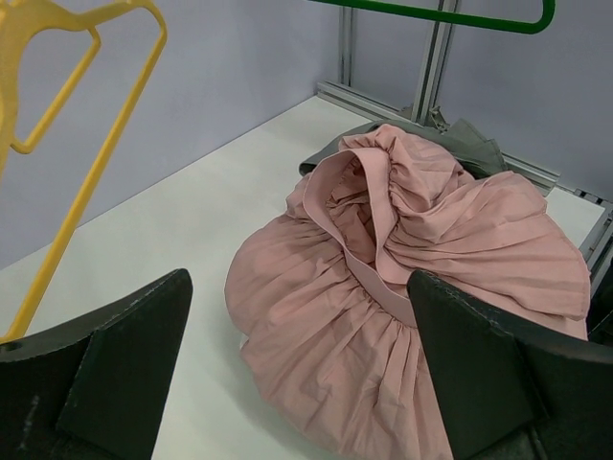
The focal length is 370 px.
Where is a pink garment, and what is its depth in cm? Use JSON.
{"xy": [388, 208], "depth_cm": 34.0}
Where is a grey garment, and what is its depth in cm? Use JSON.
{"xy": [477, 153], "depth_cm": 61.4}
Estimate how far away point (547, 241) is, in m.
0.356
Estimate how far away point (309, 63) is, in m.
0.933
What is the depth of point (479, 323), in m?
0.095
